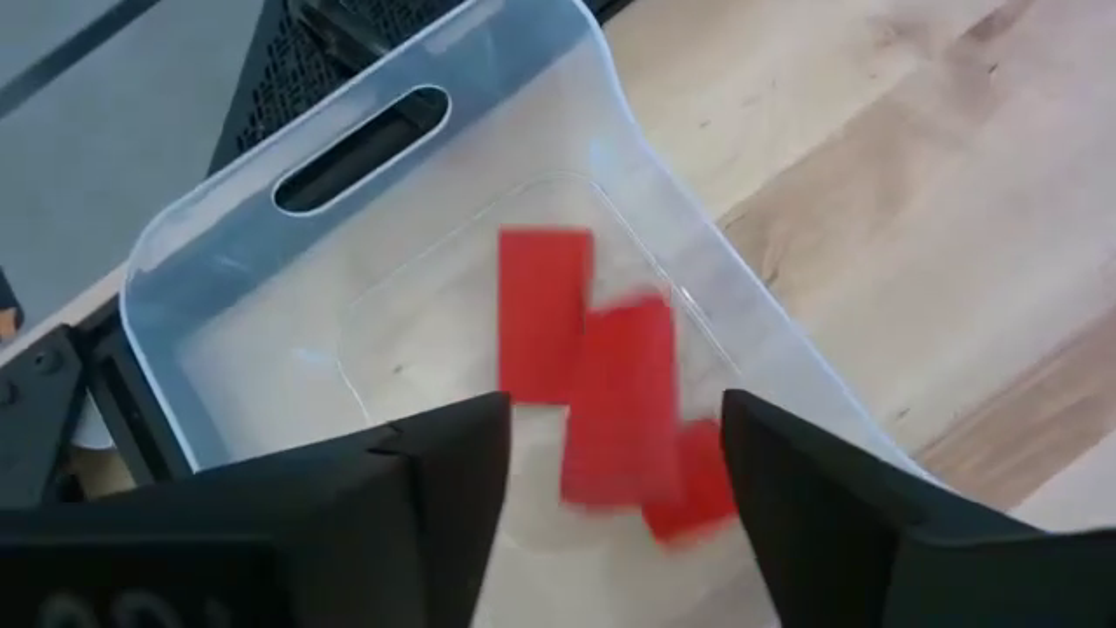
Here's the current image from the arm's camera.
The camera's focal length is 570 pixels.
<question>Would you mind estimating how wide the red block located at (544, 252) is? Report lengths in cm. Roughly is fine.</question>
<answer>3</answer>
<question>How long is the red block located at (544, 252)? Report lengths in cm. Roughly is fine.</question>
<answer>6</answer>
